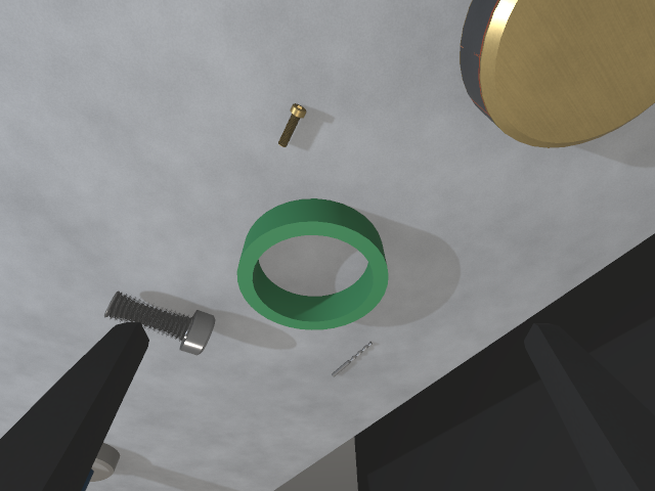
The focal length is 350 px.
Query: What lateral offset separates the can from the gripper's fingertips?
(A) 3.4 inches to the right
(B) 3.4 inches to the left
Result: (A)
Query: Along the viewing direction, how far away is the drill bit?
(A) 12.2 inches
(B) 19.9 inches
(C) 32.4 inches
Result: (A)
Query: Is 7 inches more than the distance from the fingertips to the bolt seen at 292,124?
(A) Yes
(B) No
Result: (A)
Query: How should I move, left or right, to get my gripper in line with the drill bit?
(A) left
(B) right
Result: (B)
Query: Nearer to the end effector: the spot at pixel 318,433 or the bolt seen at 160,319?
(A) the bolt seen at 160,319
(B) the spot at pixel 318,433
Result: (A)
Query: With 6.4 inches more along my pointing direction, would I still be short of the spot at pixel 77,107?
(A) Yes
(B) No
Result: (B)
